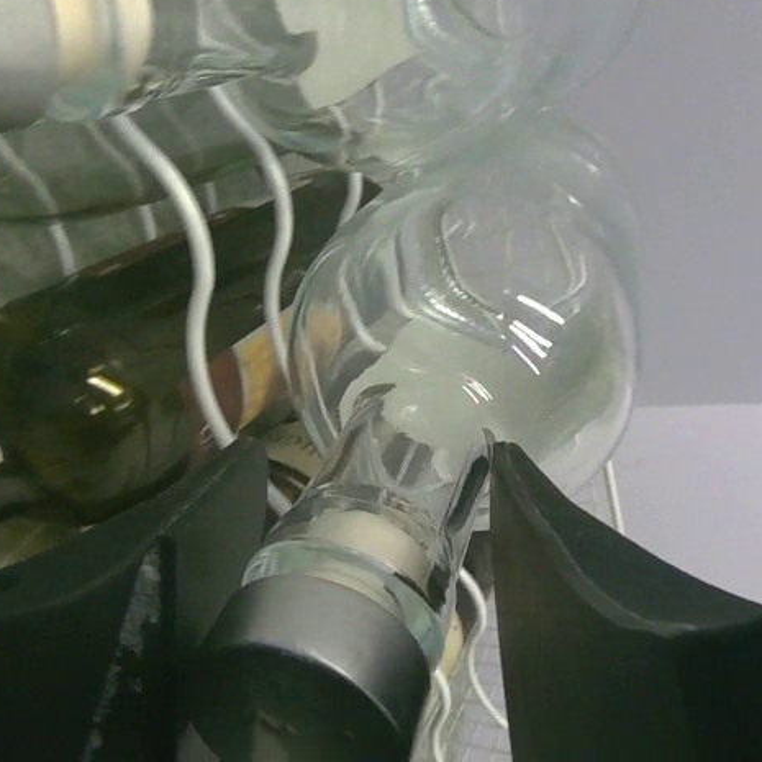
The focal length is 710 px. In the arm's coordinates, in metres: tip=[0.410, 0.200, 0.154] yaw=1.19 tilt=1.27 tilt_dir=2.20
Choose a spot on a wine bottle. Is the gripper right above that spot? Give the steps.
Wine bottle: at (68, 435)
Spot straight below the gripper: (86, 444)
Error right in the image ≈ -0.004 m
Error up in the image ≈ 0.003 m
Image right, in the arm's axes = (cos(yaw), sin(yaw)) = (cos(1.19), sin(1.19)) = (0.372, 0.928)
Image up, in the arm's axes = (-sin(yaw), cos(yaw)) = (-0.928, 0.372)
Move = error right × image right + error up × image up = -0.004 × (0.372, 0.928) + 0.003 × (-0.928, 0.372) = (-0.004, -0.003) m
New position = tip + move = (0.410, 0.200) + (-0.004, -0.003) = (0.406, 0.197) m
Distance to move = √((-0.004)² + (-0.003)²) = 0.005 m
Lined up (within 0.02 m)? 0.005 < 0.02, so yes
